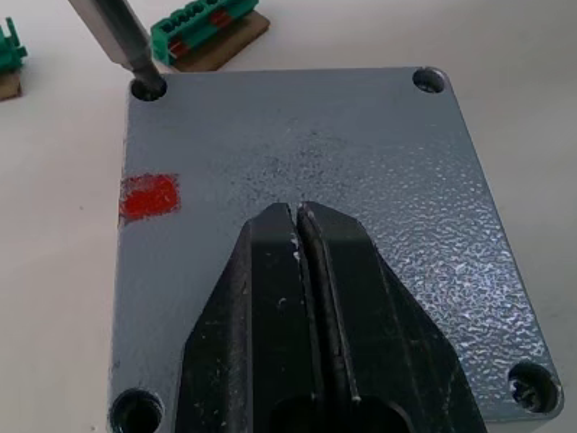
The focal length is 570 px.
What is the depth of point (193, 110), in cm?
11.7
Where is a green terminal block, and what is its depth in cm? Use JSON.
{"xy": [229, 0], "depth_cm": 19.4}
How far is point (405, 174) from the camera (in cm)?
11.2
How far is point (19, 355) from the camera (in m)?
0.134
